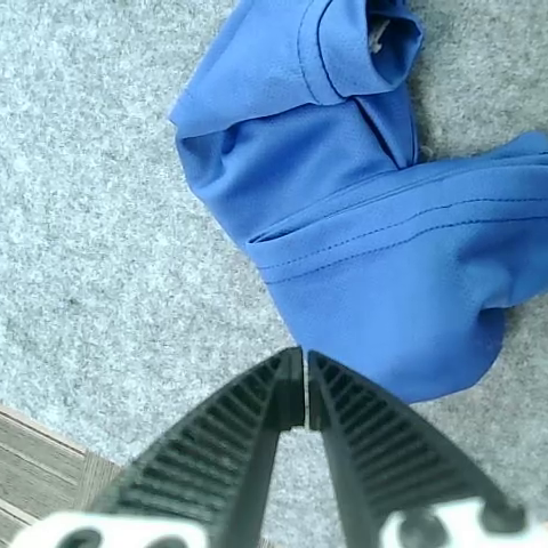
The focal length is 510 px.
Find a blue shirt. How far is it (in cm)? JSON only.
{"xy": [402, 252], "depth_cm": 18.3}
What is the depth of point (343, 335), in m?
0.201
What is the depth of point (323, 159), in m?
0.202
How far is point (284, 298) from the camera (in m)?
0.207
